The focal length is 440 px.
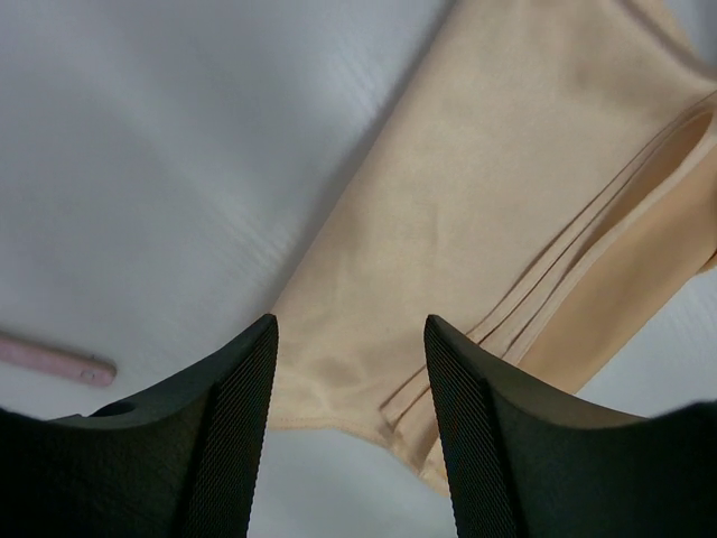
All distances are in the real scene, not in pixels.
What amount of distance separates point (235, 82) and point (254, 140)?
24mm

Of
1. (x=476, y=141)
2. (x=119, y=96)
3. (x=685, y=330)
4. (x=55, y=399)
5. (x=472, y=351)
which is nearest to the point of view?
(x=472, y=351)

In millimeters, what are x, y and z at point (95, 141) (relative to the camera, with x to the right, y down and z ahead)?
(-109, -54, 181)

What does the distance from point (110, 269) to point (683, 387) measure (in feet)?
1.135

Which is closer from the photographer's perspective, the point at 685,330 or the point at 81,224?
the point at 81,224

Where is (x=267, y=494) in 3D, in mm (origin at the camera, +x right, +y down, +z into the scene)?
(-59, 142, 277)

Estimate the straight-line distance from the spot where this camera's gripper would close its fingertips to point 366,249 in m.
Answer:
0.073

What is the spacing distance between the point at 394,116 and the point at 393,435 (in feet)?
0.576

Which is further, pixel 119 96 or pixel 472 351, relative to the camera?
pixel 119 96

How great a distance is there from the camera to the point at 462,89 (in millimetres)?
189

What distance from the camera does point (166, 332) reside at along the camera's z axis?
0.725ft

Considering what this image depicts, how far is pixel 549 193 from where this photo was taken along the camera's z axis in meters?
0.215

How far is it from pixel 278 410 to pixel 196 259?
10.0 cm

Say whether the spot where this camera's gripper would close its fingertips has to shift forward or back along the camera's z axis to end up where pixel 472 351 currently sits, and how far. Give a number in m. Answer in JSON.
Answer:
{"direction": "back", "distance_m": 0.039}

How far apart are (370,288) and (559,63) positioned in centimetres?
13.3

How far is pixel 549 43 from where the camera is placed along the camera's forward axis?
0.186m

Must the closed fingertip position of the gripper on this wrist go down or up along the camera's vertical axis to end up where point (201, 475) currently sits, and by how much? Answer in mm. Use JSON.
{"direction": "down", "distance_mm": 17}

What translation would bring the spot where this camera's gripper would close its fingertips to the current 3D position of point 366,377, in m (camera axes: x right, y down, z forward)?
(0.007, 0.041, 0.098)

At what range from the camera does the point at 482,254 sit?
22.5cm

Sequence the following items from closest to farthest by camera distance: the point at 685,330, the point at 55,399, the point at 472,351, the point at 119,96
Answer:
the point at 472,351 < the point at 119,96 < the point at 55,399 < the point at 685,330

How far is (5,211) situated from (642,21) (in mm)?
286

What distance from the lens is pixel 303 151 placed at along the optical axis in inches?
7.58

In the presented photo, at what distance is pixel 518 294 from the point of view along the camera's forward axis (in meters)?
0.237

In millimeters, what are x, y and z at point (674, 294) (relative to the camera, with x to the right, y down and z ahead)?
(166, 12, 229)

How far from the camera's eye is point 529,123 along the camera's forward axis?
0.199m

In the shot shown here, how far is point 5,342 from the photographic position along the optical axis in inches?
8.14

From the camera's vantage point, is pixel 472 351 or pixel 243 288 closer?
pixel 472 351
